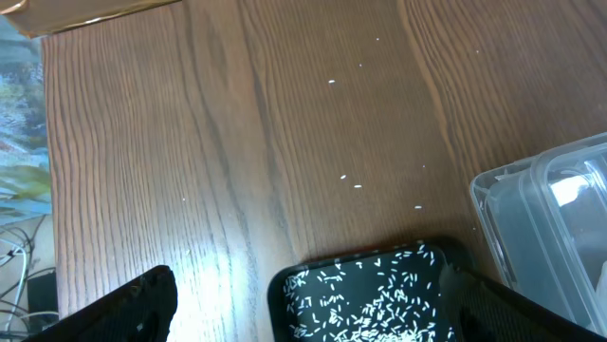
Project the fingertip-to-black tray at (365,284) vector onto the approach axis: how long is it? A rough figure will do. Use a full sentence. The along-axis distance from the fingertips to the black tray works out to 158 mm.
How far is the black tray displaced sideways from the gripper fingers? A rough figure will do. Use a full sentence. The left/right displacement of the black tray relative to the tool tip is 61 mm right.
